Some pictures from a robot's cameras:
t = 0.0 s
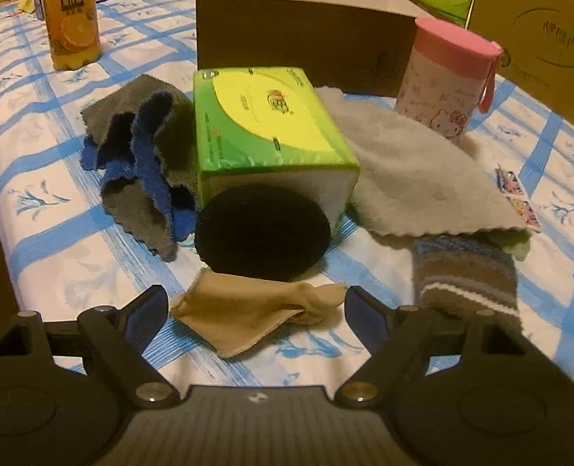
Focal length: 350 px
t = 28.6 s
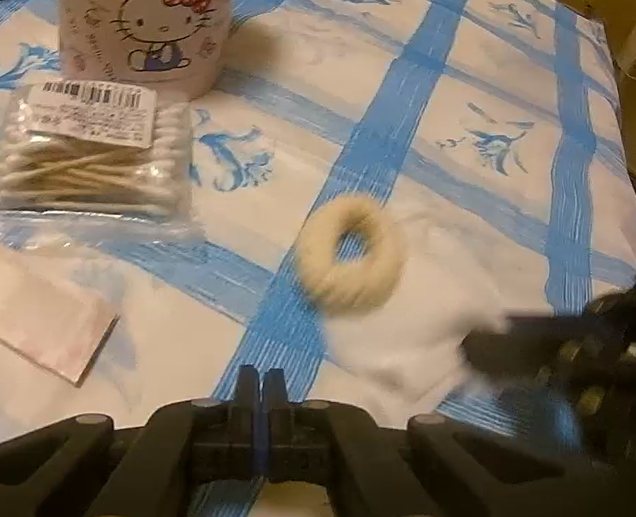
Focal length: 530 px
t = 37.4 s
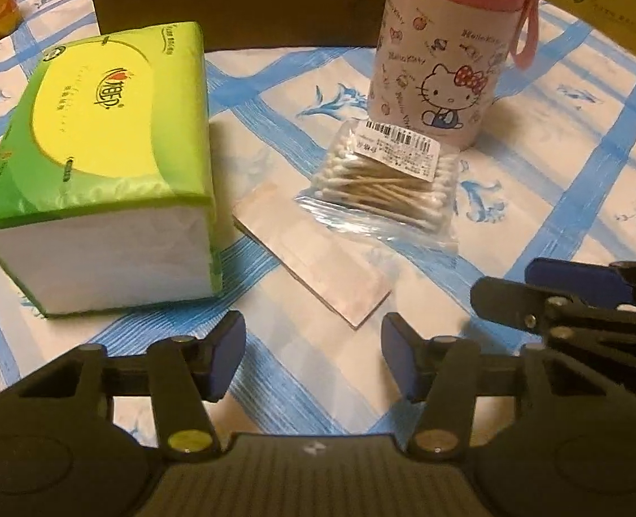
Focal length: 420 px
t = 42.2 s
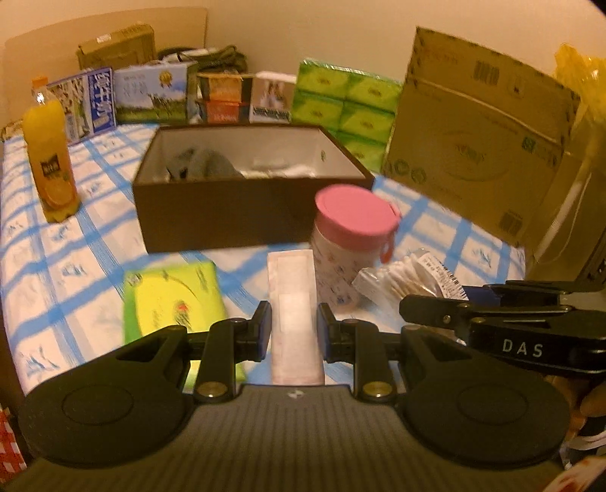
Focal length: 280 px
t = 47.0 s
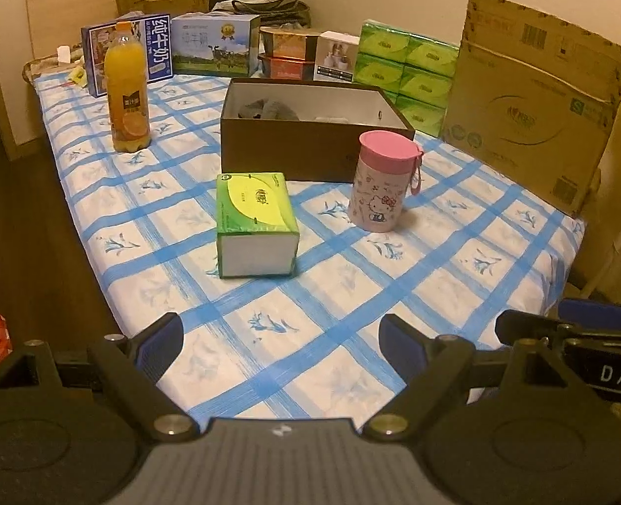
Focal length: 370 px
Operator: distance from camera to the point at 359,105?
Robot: around 0.813 m
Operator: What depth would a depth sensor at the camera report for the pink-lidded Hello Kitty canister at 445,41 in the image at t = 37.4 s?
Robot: around 0.204 m
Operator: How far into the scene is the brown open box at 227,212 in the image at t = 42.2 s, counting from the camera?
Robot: around 0.369 m
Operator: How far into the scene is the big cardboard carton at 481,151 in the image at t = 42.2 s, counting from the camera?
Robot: around 0.496 m
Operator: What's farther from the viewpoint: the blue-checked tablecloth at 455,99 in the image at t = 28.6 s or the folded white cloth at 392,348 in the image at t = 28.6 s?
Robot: the blue-checked tablecloth
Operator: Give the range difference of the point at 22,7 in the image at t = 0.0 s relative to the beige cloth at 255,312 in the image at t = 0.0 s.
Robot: around 0.479 m
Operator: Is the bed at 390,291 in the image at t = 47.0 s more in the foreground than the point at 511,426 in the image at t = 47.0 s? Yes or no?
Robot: no
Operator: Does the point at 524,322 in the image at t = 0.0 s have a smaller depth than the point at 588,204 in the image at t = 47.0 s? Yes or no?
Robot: yes
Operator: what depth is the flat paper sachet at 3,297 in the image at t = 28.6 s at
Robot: around 0.153 m
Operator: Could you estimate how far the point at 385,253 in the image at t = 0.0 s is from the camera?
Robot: around 0.267 m
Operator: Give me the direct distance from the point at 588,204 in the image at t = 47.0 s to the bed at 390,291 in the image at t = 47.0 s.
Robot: around 0.673 m
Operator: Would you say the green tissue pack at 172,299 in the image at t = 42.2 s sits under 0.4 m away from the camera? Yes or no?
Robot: yes
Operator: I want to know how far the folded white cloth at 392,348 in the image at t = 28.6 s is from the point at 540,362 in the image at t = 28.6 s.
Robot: around 0.055 m
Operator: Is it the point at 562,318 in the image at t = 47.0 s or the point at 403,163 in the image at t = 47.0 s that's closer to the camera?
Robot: the point at 562,318 in the image at t = 47.0 s
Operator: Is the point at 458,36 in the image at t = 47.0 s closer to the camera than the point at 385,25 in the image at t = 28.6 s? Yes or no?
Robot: no
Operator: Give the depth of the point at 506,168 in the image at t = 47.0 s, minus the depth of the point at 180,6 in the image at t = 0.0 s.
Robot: 0.128 m
